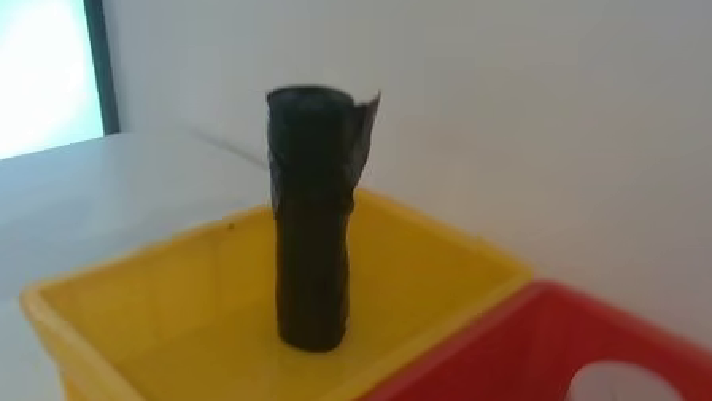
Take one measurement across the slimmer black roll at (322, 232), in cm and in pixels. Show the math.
Actual span ≈ 16.3 cm
Edges: (322, 86), (322, 350)
Apparent span = 350 - 86 = 264 px
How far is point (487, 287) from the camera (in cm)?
40.0
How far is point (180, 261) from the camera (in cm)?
38.9
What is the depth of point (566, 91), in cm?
41.0
